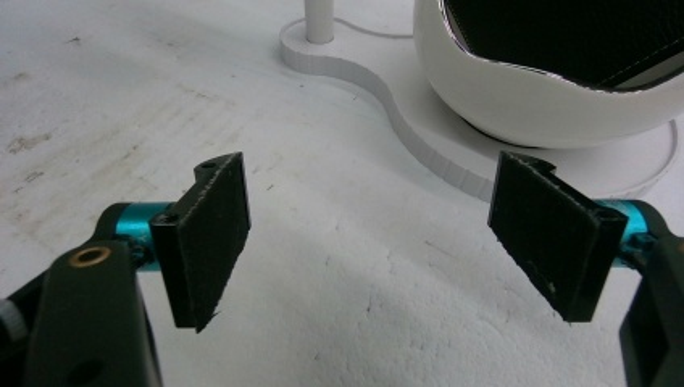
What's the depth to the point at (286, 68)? approximately 249 millimetres
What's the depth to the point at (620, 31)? approximately 137 millimetres
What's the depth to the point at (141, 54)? approximately 259 millimetres
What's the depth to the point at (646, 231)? approximately 79 millimetres
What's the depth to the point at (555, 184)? approximately 85 millimetres
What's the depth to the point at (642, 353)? approximately 64 millimetres
